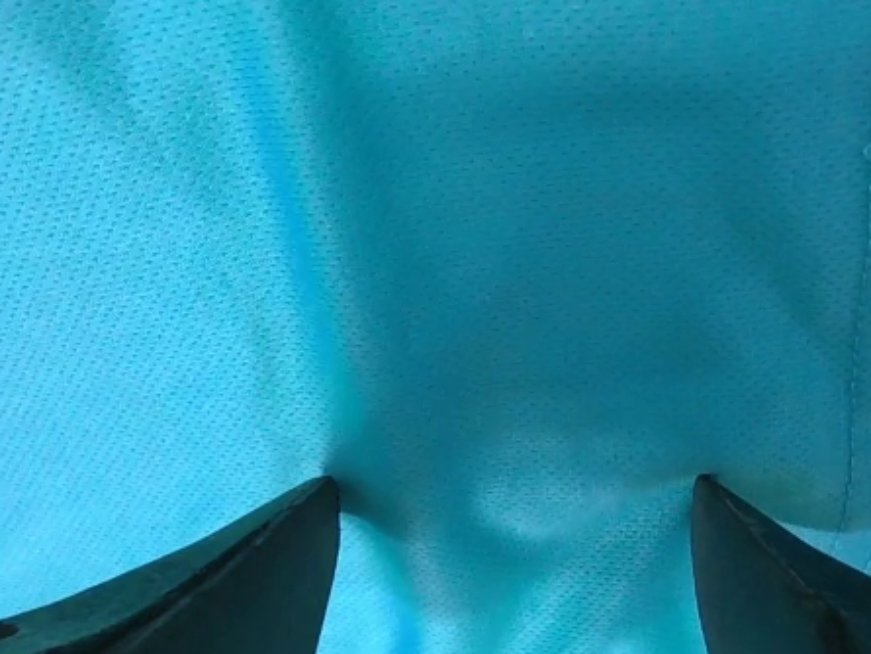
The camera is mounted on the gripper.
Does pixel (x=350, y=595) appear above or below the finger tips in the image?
Below.

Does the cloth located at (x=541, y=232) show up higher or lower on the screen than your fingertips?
Higher.

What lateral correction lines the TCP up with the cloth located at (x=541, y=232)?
Right by 0.6 cm.

